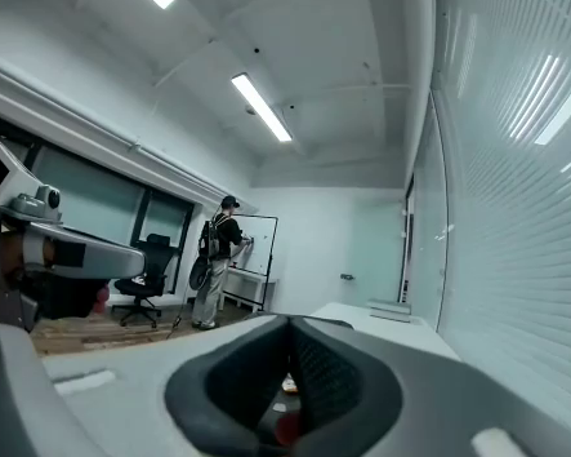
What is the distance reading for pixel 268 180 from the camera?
4.297 m

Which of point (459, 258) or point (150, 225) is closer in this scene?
point (459, 258)

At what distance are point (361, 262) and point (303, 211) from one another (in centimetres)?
144.0

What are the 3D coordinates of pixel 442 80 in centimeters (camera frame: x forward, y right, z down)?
(75.4, 90.8, -85.0)

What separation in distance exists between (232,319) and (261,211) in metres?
2.232

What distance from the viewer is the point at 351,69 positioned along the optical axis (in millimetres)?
2024

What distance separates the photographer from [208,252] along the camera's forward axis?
245.6 cm

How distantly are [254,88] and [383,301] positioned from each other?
8.077ft

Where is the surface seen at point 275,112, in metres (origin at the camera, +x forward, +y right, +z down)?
(2.365, -0.145, -1.549)

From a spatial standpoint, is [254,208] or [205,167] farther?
[254,208]

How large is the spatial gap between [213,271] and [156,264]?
0.869 m

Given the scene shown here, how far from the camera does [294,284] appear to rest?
3.384m

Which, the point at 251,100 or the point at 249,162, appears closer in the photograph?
the point at 251,100

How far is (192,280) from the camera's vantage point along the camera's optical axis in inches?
92.97

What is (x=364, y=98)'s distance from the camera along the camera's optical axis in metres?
2.478

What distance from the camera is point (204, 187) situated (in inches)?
127.67

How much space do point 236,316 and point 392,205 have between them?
3.160m

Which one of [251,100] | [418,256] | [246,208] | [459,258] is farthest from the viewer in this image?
[246,208]

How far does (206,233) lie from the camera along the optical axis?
2501 mm

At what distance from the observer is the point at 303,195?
378.8 cm

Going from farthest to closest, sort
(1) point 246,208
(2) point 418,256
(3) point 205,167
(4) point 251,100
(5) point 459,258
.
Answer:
(1) point 246,208
(3) point 205,167
(4) point 251,100
(2) point 418,256
(5) point 459,258

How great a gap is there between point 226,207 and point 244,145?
7.151 ft

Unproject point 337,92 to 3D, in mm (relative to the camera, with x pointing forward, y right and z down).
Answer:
(2469, 762, -2028)
